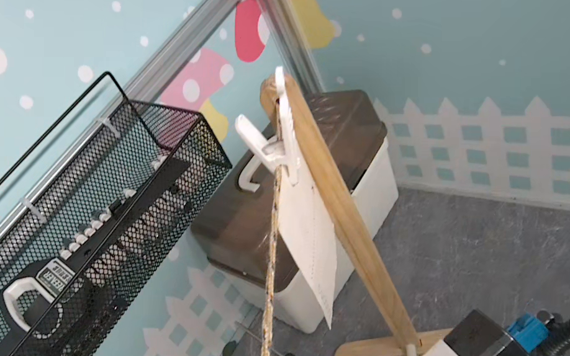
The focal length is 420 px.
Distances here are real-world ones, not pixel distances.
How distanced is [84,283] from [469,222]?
597 millimetres

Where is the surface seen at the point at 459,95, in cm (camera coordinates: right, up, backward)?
(25.5, 11.0, -69.2)

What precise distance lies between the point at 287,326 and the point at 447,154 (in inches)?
15.62

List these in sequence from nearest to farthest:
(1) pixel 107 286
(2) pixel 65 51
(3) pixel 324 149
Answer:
1. (3) pixel 324 149
2. (1) pixel 107 286
3. (2) pixel 65 51

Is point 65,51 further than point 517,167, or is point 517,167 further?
point 517,167

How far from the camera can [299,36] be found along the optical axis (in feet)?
2.539

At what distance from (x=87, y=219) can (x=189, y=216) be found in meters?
0.146

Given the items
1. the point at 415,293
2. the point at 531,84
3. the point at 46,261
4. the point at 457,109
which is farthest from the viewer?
the point at 457,109

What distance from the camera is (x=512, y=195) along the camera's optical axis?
2.527ft

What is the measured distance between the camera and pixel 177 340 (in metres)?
0.685

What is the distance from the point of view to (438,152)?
2.593ft

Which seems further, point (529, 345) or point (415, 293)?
point (415, 293)

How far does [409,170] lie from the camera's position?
0.872 m

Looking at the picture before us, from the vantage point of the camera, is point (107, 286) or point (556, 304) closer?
point (107, 286)

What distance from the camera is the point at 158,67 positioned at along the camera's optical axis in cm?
58.2

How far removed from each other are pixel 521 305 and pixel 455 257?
11.4 cm

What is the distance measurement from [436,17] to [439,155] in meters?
0.245

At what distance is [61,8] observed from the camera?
0.516 meters

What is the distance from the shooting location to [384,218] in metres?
0.777

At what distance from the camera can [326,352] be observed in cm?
64.9

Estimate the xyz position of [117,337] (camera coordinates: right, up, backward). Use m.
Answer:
(-0.264, -0.235, -0.601)

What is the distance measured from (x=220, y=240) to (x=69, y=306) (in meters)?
0.262

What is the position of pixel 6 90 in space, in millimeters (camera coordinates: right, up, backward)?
(-334, 98, -475)
